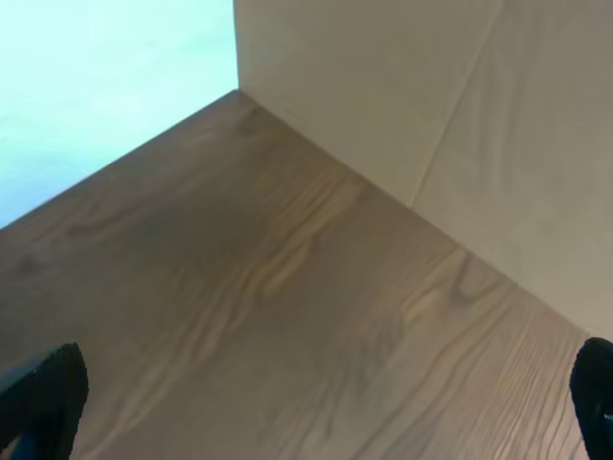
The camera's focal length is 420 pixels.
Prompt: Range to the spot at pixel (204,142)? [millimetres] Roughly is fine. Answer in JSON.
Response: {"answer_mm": 740}

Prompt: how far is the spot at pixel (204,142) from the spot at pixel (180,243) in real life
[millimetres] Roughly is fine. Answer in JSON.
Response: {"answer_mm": 208}

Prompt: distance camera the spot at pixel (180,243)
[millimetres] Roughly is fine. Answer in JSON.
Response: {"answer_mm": 626}

